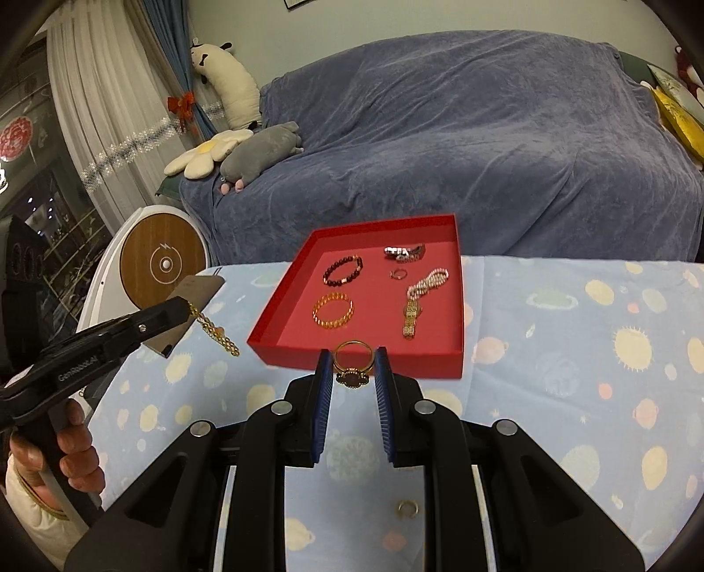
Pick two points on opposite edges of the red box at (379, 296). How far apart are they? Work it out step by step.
True size ≈ 25.1 cm
Edge pixels: (272, 296), (462, 296)
Size in the image = 462 - 272 = 190 px
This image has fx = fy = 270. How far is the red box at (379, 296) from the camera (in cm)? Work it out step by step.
Depth = focal length * true size / size in the image = 270 * 25.1 / 190 = 35.7 cm
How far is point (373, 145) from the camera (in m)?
0.948
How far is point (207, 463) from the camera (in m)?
0.050
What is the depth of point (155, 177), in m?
1.145
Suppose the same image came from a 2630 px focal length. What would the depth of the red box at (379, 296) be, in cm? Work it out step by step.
Depth = focal length * true size / size in the image = 2630 * 25.1 / 190 = 347.4 cm
